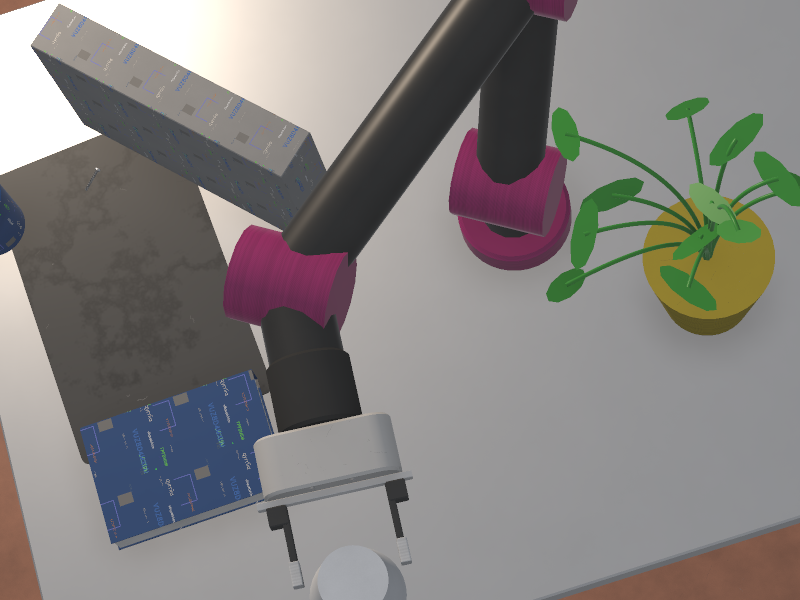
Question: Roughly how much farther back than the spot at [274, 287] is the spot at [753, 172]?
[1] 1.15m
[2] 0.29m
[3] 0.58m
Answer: 2

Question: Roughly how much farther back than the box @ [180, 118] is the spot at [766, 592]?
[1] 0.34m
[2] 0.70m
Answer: 2

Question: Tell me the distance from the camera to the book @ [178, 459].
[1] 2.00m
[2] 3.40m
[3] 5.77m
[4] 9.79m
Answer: 1

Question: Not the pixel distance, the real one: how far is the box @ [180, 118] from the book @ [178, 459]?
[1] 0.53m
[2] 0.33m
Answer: 2

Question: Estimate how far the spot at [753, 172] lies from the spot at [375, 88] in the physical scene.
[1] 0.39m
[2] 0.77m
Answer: 1

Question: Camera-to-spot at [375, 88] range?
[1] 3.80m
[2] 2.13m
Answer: 2

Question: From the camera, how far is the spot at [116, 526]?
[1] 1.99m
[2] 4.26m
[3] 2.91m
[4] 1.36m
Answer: 1

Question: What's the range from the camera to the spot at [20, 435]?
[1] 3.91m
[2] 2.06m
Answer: 2

